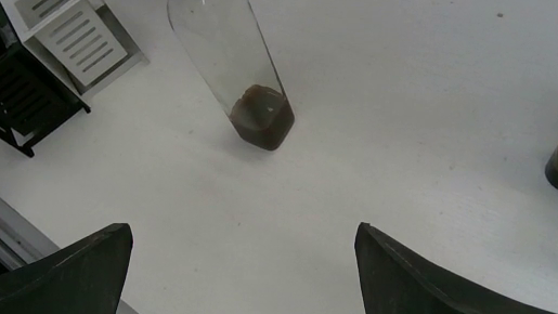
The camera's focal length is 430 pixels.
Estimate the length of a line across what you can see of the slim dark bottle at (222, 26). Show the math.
Real size ≈ 6.4 cm
Edges: (182, 43), (253, 14)
Apparent size = √((253 - 182)² + (43 - 14)²) = 77 px
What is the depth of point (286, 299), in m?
0.401
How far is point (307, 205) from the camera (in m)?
0.436
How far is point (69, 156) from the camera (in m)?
0.570
